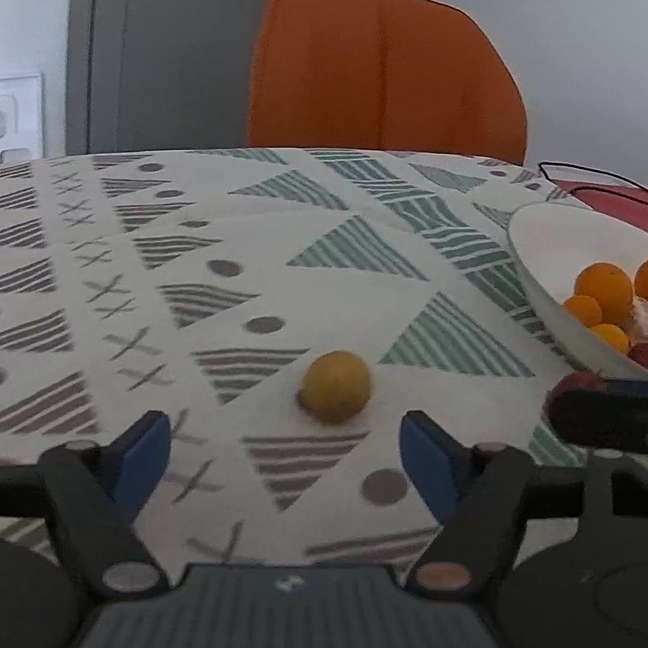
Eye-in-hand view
Question: The yellow-brown round fruit at 335,383 is the destination. Which way should the patterned cloth at 13,312 be pushed: left or right?
Answer: Right

Question: which way does the small orange fruit at 606,283 need to move to get to the yellow-brown round fruit at 335,383? left or right?
Answer: Left

Question: Would you say the white plate at 554,241 is farther from the viewer than the patterned cloth at 13,312, or closer to the viewer?
Answer: Farther

Question: With the yellow-brown round fruit at 335,383 as the reference, is the white plate at 554,241 down or up on screen?
Answer: Up

Question: Which way across the photo must the white plate at 554,241 be dragged so that it reaches the yellow-brown round fruit at 335,383? Answer right or left.
Answer: Left

